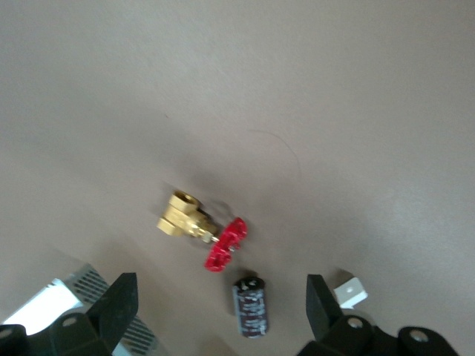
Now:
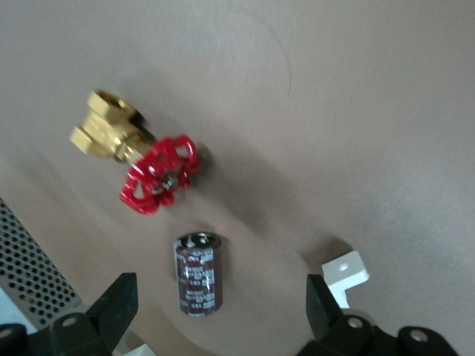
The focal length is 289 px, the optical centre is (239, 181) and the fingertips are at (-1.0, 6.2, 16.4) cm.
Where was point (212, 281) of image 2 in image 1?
[264, 311]
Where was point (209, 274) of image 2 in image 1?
[261, 307]
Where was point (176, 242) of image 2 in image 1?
[234, 287]
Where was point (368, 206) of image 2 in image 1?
[360, 246]
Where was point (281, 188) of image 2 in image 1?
[300, 241]
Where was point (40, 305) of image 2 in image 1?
[134, 345]
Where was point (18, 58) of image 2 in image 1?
[110, 171]
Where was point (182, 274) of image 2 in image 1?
[242, 309]
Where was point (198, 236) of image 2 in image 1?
[248, 281]
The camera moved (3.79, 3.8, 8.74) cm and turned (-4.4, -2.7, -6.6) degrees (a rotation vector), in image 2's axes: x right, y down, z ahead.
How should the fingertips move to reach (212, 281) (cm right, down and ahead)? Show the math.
Same point in image 1: (264, 311)
Lens distortion: small
Without the rotation = (264, 311) rotated by (4.4, 2.7, 6.6) degrees = (263, 288)
Disparity in x = 263 - 212 = 51 px
Pixels from centre = 263 - 239 = 24 px
Depth = (focal length · move right - pixels from centre · move ahead) / disparity = (289 · 3.79 - 24 · 8.74) / 51 = (1095.31 - 209.76) / 51 = 885.55 / 51 = 17.4 cm
Right of the camera = (x - centre x) · depth / focal length = (212 - 239) · 17.4 / 289 = -1.6 cm
Down from the camera = (y - centre y) · depth / focal length = (281 - 181) · 17.4 / 289 = 6.0 cm
Offset = (right, down, depth) - fingertips = (-1.6, 6.0, 17.4) - (-1.0, 6.2, 16.4) = (-0.6, -0.2, 1.0) cm
Between the fingers? maybe
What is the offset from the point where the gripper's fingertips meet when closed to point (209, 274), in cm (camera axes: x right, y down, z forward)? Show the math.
Same point in image 1: (261, 307)
Lens distortion: small
Without the rotation = (261, 307) rotated by (4.4, 2.7, 6.6) degrees = (261, 284)
Disparity in x = 261 - 209 = 52 px
Pixels from centre = 261 - 239 = 22 px
Depth = (focal length · move right - pixels from centre · move ahead) / disparity = (289 · 3.79 - 22 · 8.74) / 52 = (1095.31 - 192.28) / 52 = 903.03 / 52 = 17.4 cm
Right of the camera = (x - centre x) · depth / focal length = (209 - 239) · 17.4 / 289 = -1.8 cm
Down from the camera = (y - centre y) · depth / focal length = (274 - 181) · 17.4 / 289 = 5.6 cm
Offset = (right, down, depth) - fingertips = (-1.8, 5.6, 17.4) - (-1.0, 6.2, 16.4) = (-0.8, -0.6, 1.0) cm
Between the fingers? maybe
